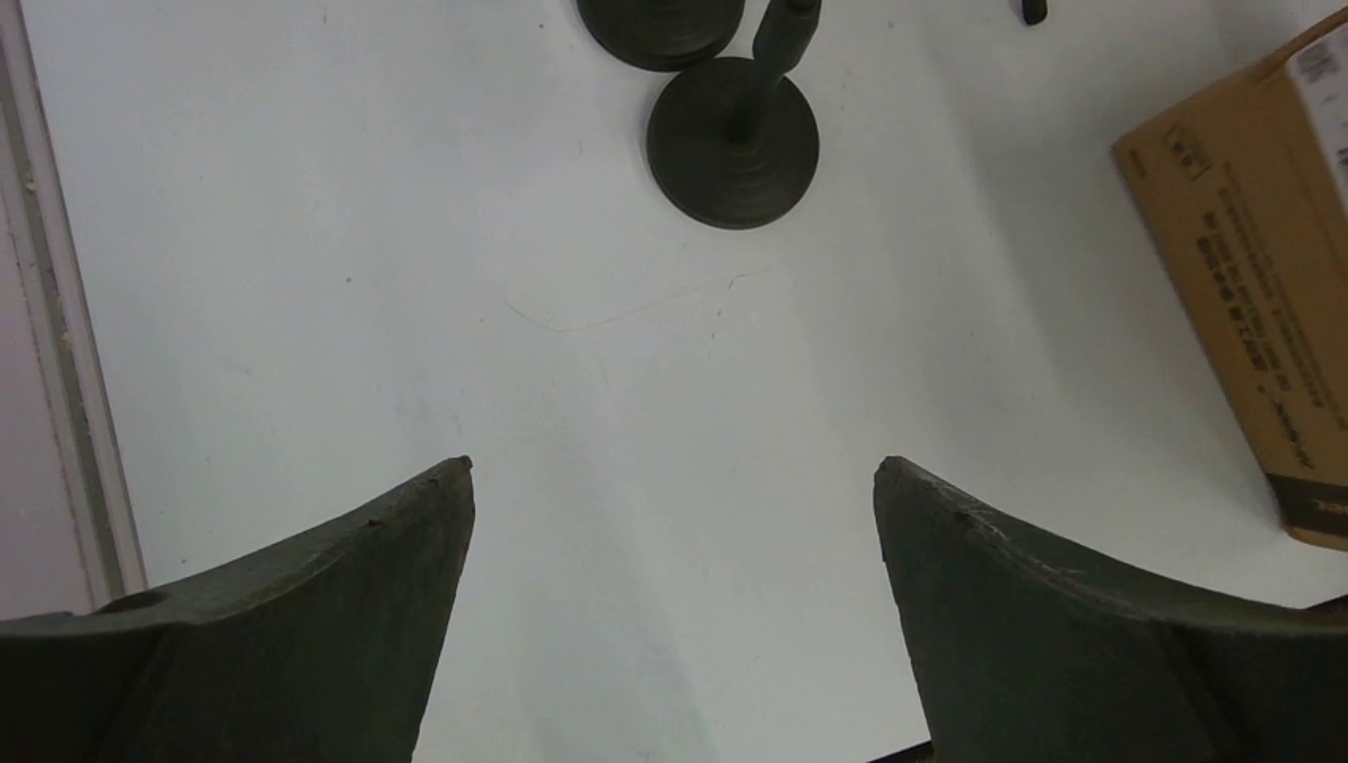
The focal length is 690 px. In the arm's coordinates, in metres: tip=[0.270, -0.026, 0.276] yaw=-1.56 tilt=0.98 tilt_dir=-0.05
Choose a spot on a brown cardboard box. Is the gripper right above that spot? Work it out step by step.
Brown cardboard box: pixel (1232, 166)
Spot straight below the gripper: (635, 461)
Gap right in the picture ≈ 0.342 m
Gap up in the picture ≈ 0.168 m
Picture right, in the arm's axes = (cos(yaw), sin(yaw)) = (cos(-1.56), sin(-1.56)) = (0.011, -1.000)
Picture up, in the arm's axes = (-sin(yaw), cos(yaw)) = (1.000, 0.011)
Move = gap right × picture right + gap up × picture up = 0.342 × (0.011, -1.000) + 0.168 × (1.000, 0.011) = (0.172, -0.340) m
Target = tip + move = (0.270, -0.026) + (0.172, -0.340) = (0.442, -0.366) m
Length of the move = √(0.172² + (-0.340)²) = 0.381 m
Lined up (within 0.02 m)? 0.381 ≥ 0.02, so no
